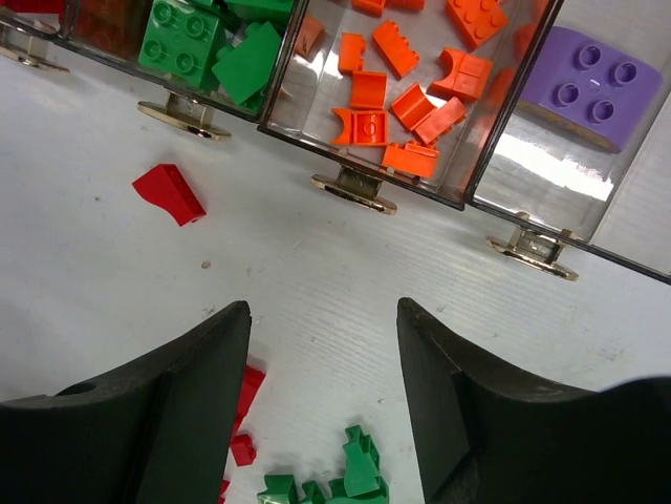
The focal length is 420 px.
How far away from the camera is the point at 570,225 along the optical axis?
0.668ft

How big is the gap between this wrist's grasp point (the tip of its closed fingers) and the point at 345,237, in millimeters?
74

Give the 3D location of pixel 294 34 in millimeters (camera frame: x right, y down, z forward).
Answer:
(-15, -77, 143)

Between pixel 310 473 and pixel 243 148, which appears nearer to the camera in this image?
pixel 243 148

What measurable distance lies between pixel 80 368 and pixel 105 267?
69 mm

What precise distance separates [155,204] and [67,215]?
0.064m

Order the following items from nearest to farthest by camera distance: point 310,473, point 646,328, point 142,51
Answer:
1. point 142,51
2. point 646,328
3. point 310,473

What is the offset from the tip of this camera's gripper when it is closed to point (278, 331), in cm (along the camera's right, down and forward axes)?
(-2.8, 2.3, 8.3)

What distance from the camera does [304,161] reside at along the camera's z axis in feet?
0.694

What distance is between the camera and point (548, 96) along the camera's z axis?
175 millimetres

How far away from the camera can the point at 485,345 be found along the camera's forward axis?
0.221 metres

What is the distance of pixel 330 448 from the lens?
0.245 m

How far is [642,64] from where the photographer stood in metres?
0.168

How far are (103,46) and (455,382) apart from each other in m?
0.189

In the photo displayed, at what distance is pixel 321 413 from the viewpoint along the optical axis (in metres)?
0.240

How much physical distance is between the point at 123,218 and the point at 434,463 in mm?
206

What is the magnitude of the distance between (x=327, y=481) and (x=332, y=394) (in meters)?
0.059

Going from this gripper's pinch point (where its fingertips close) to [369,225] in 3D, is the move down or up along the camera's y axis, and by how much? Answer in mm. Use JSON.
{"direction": "up", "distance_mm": 35}

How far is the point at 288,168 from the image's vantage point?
21.3 cm

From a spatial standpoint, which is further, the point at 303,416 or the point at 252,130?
the point at 303,416

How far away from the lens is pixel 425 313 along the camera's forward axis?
0.125 metres

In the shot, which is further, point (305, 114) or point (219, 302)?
point (219, 302)

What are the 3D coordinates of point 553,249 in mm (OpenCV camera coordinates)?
(90, -2, 173)

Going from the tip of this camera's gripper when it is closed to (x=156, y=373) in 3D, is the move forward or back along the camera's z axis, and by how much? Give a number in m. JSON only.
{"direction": "back", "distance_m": 0.066}

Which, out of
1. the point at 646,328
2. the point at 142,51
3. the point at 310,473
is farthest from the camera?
the point at 310,473

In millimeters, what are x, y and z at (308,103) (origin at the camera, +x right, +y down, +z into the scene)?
(-14, -74, 201)

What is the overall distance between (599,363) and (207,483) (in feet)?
0.679
